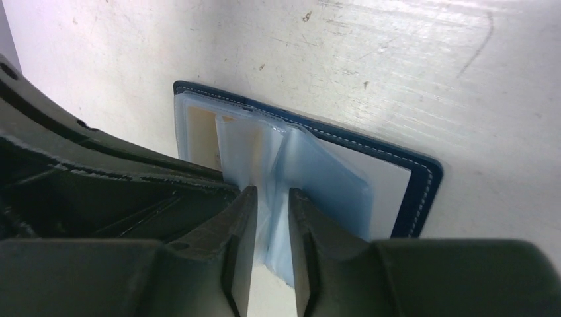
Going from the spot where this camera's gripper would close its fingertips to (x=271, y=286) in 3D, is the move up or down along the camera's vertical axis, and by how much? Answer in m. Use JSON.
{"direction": "down", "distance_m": 0.071}

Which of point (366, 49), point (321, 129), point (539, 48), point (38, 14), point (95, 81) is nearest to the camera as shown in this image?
point (539, 48)

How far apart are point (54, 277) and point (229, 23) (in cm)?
14.4

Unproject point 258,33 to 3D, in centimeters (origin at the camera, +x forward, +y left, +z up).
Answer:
(13.9, 0.9, 6.1)

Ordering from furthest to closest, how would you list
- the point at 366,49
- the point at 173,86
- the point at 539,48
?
1. the point at 173,86
2. the point at 366,49
3. the point at 539,48

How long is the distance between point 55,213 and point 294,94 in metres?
0.109

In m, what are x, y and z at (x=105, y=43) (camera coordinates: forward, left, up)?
(0.239, 0.145, 0.096)

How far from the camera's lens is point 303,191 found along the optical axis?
5.80 inches

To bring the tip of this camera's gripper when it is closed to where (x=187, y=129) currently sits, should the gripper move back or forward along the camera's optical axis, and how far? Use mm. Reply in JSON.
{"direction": "forward", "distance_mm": 40}

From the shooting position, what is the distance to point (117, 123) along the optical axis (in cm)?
27.2

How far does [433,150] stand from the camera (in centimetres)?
10.6

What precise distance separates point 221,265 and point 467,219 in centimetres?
9.4

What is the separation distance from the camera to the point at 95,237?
11.9 cm

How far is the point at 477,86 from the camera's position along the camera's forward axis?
9.2 cm

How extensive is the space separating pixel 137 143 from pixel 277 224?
165 millimetres

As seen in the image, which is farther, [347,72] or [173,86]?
[173,86]

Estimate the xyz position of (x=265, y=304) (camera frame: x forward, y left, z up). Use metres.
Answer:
(0.209, 0.009, -0.108)

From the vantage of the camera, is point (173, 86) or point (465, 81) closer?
point (465, 81)

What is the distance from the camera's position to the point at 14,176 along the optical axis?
0.309 ft

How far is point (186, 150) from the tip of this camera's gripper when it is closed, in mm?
81

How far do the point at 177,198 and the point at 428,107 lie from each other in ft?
0.372

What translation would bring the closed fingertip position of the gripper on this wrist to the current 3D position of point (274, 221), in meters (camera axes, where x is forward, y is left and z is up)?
(0.016, -0.001, -0.018)

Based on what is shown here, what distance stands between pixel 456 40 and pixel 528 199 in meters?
0.057

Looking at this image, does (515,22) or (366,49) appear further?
(366,49)

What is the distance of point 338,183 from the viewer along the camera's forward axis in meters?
0.134

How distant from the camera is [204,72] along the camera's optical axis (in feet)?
0.565
